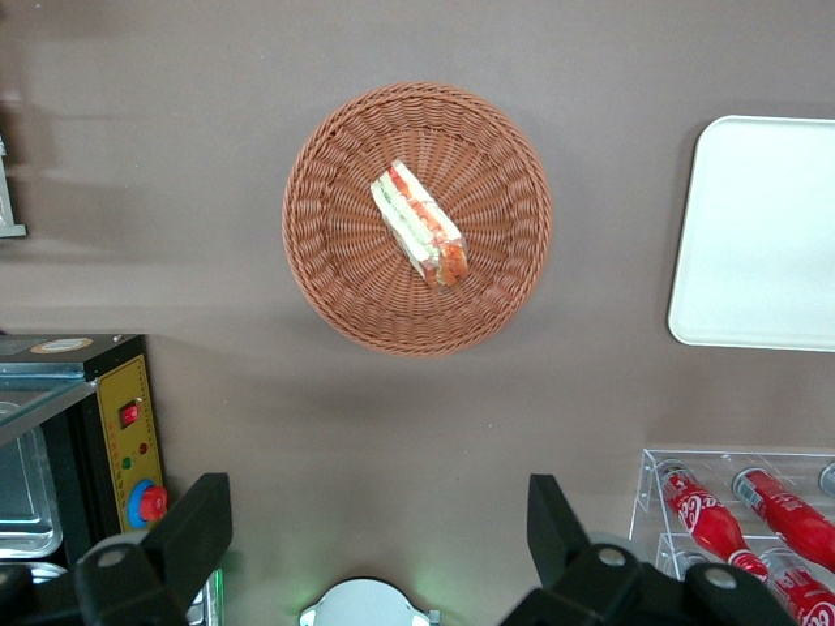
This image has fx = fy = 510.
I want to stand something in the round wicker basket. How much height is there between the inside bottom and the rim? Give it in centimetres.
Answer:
4.4
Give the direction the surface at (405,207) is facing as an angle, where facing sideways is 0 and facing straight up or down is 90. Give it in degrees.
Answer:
39
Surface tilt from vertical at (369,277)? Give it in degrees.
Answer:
89
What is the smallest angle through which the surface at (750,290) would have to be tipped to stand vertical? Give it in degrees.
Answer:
89
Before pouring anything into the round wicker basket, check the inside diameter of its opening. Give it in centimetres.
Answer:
27.5
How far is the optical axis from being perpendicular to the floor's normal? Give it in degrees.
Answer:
77
